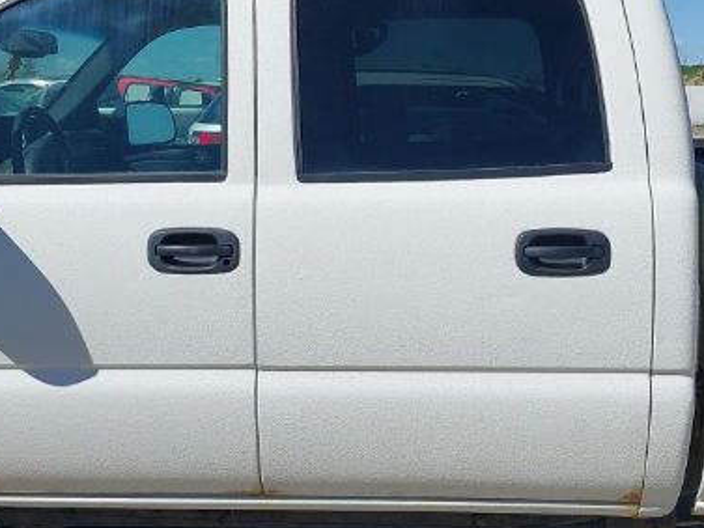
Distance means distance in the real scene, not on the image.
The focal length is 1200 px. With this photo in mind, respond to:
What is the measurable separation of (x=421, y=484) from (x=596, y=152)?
977mm

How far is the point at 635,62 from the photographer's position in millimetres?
3116

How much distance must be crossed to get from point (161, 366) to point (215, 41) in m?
0.89

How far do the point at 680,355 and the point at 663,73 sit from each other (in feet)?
2.43

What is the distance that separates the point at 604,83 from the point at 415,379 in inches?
36.0

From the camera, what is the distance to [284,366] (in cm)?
309

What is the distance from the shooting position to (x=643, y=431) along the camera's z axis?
9.87ft

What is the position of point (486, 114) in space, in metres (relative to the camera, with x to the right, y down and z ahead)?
(0.36, -0.40, 3.20)

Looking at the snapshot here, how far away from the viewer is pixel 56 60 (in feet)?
11.1

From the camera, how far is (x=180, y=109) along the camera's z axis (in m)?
3.33

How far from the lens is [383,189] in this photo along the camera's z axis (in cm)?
308

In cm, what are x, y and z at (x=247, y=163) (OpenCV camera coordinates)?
(-27, -26, 313)

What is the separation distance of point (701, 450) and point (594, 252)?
0.60 metres

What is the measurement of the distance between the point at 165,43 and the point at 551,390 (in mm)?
1436

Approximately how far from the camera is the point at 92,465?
320 cm

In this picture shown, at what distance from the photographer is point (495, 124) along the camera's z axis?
10.4 ft

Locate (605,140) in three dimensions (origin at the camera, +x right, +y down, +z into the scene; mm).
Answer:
(654, -317, 3071)

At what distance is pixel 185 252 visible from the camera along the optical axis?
10.1ft
